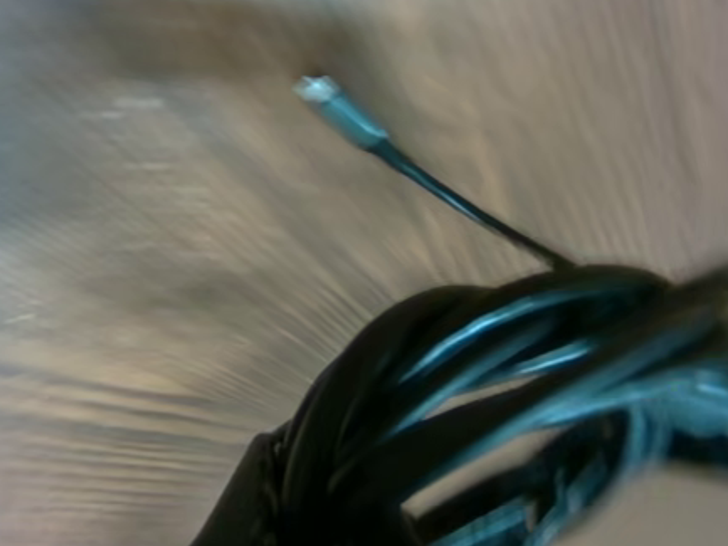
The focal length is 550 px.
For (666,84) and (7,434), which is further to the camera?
(666,84)

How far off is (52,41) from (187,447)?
0.639ft

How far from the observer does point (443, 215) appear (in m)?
0.253

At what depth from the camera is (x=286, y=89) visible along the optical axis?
16.9cm

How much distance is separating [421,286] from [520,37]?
0.122m

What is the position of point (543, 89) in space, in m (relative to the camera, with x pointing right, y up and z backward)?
(0.075, 0.077, -0.236)

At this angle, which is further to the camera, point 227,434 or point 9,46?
point 227,434

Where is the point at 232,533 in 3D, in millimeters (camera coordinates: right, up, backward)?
(-15, -29, -60)

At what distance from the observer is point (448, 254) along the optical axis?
0.902 feet

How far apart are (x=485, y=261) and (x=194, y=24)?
20.0 cm

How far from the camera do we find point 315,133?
7.29 inches

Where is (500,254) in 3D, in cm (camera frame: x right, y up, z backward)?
(7.3, 1.0, -30.2)

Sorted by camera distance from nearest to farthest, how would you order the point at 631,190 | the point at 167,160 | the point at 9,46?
the point at 9,46 → the point at 167,160 → the point at 631,190

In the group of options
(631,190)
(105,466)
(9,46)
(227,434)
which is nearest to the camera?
(9,46)

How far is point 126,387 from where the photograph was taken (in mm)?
211

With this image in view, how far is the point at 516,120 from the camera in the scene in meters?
0.239

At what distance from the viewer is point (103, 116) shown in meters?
0.142

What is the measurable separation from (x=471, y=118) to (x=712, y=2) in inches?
5.48

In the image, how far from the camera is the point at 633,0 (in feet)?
0.761

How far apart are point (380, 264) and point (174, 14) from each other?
14.2cm

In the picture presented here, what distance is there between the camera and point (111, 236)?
0.166m

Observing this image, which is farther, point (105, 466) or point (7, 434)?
point (105, 466)

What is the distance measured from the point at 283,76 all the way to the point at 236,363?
12.9 centimetres
